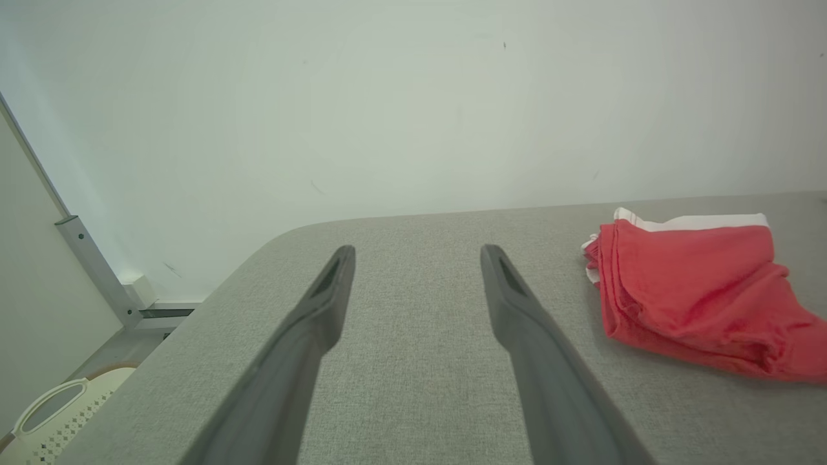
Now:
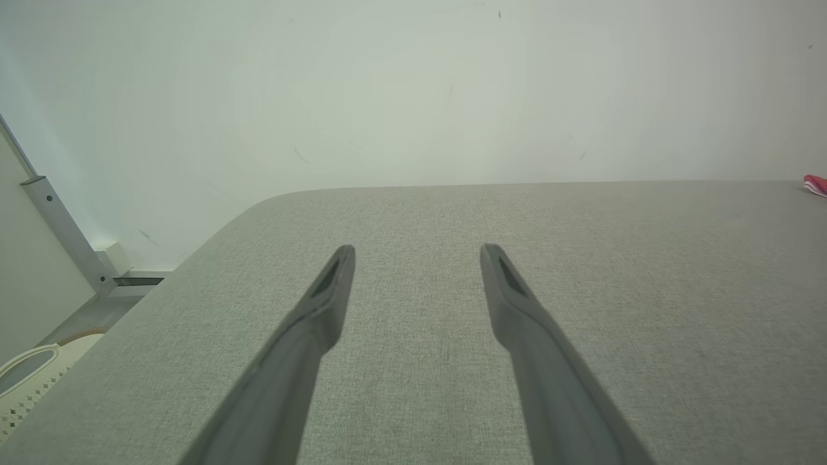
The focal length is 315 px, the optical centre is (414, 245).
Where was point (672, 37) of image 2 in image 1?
[678, 56]
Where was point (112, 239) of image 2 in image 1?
[139, 272]
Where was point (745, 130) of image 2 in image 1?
[761, 142]
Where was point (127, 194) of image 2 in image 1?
[153, 229]
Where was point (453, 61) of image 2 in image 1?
[461, 92]
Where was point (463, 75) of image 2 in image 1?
[471, 105]
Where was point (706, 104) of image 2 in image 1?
[719, 118]
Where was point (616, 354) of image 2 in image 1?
[640, 390]
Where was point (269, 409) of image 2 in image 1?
on the gripper
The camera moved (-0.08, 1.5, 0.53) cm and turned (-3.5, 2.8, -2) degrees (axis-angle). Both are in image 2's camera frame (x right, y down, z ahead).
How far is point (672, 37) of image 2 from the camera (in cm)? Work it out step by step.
Same point in image 1: (678, 56)
Lens distortion: too large to triangulate
Depth ≈ 52.0 cm
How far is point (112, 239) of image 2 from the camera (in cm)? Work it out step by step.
Same point in image 1: (139, 272)
Lens distortion: too large to triangulate
Depth ≈ 81.4 cm
